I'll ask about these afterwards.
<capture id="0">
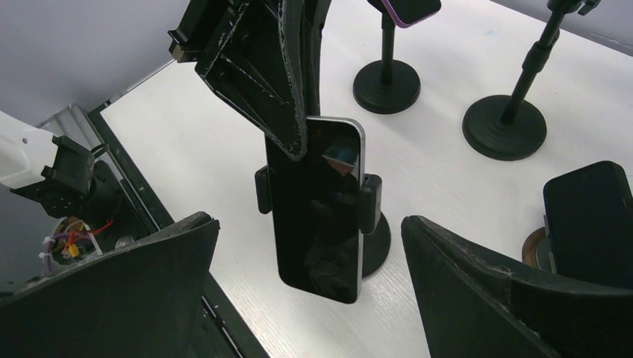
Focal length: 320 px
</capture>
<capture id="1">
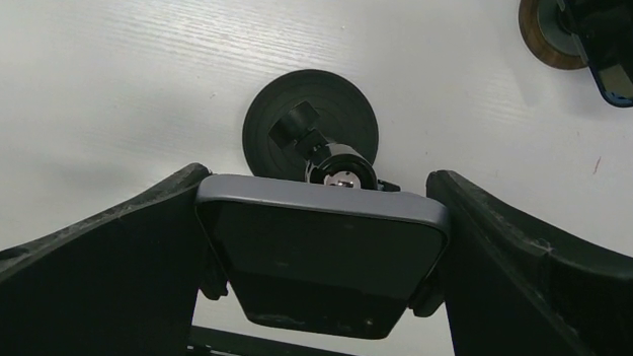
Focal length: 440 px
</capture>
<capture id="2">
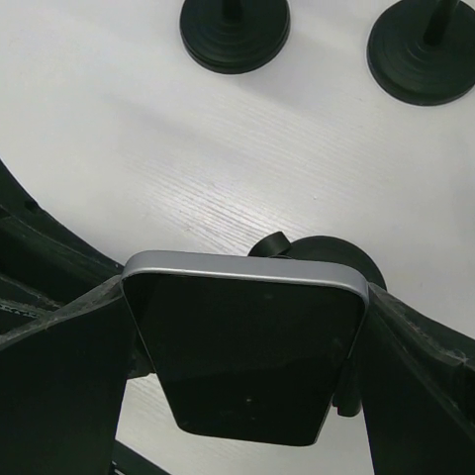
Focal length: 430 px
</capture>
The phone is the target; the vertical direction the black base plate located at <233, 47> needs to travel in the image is down.
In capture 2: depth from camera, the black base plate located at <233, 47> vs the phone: farther
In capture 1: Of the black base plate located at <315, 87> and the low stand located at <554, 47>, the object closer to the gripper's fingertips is the black base plate.
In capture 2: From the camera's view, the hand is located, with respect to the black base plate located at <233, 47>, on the right.
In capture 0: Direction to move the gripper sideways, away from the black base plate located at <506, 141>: left.
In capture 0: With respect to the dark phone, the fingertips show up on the left side of the frame.
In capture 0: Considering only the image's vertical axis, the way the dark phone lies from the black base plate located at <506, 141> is down.
